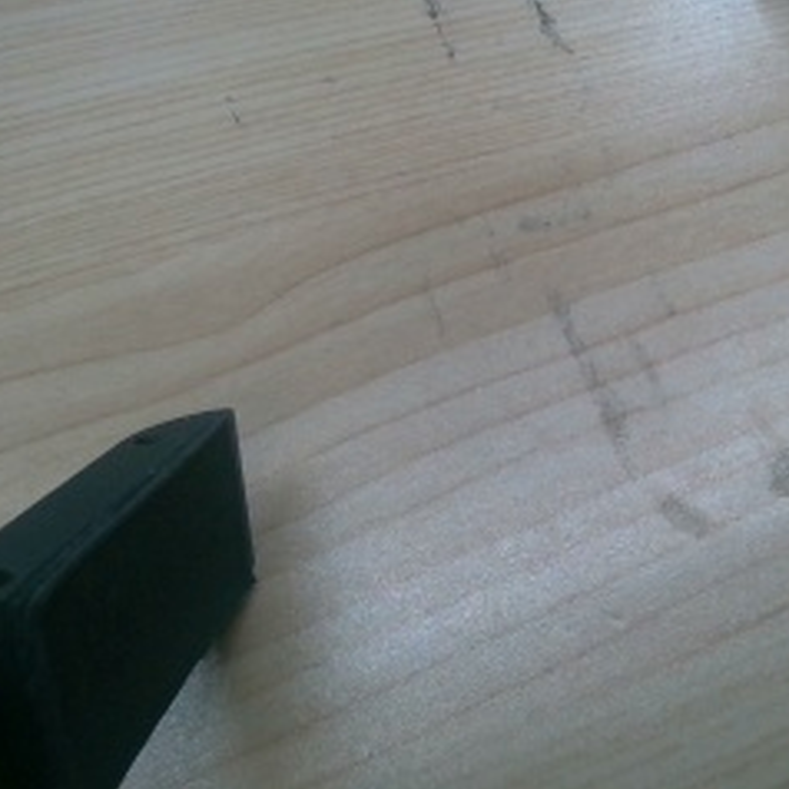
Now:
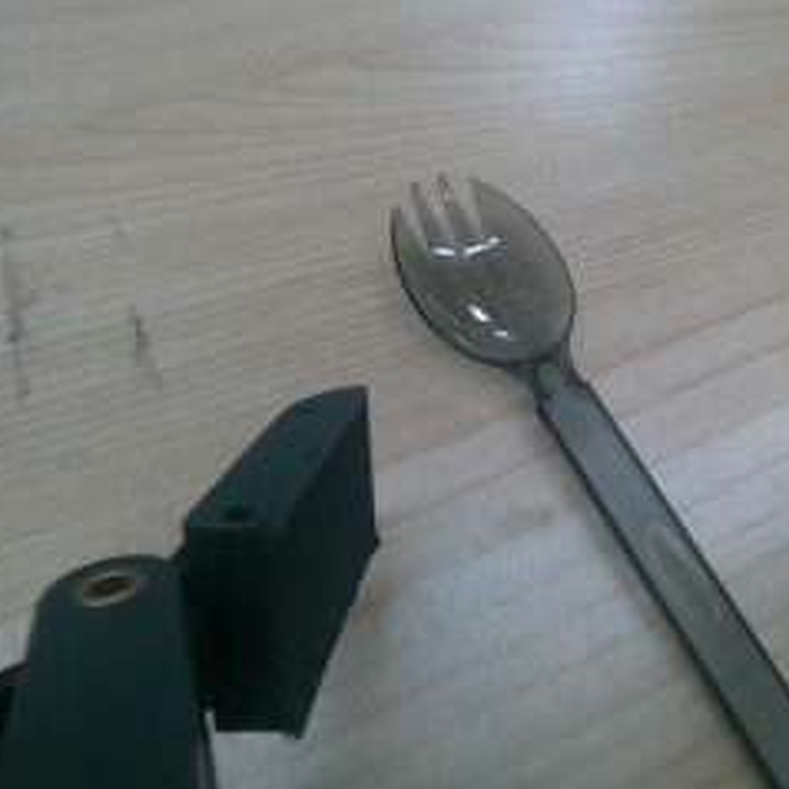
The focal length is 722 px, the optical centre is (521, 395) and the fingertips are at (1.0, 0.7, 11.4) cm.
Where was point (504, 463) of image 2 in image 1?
out of view
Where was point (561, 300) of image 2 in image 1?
out of view
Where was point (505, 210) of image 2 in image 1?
out of view
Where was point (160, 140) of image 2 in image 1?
out of view
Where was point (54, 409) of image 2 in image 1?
[481, 66]
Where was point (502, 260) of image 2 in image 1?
out of view
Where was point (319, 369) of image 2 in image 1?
[714, 44]
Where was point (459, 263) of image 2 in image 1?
out of view
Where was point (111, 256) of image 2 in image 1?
out of view
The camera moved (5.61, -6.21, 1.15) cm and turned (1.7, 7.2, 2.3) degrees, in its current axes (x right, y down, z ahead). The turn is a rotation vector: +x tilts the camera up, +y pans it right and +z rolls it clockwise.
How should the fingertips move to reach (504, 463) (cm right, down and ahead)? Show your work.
Match in image 1: out of view, so can't triangulate
Estimated depth: about 13.1 cm
Right of the camera = (x - centre x) * depth / focal length = (504 - 521) * 13.1 / 722 = -0.3 cm
Down from the camera = (y - centre y) * depth / focal length = (463 - 395) * 13.1 / 722 = 1.2 cm
From the fingertips = (right, down, depth) - fingertips = (-0.3, 1.2, 13.1) - (1.0, 0.7, 11.4) = (-1.3, 0.5, 1.7) cm
Would the fingertips close on that exact spot? no
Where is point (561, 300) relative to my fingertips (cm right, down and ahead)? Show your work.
Match in image 1: out of view, so can't triangulate
Estimated depth: about 14.3 cm
Right of the camera = (x - centre x) * depth / focal length = (561 - 521) * 14.3 / 722 = 0.8 cm
Down from the camera = (y - centre y) * depth / focal length = (300 - 395) * 14.3 / 722 = -1.9 cm
From the fingertips = (right, down, depth) - fingertips = (0.8, -1.9, 14.3) - (1.0, 0.7, 11.4) = (-0.2, -2.6, 2.9) cm
Would the fingertips close on that exact spot? no
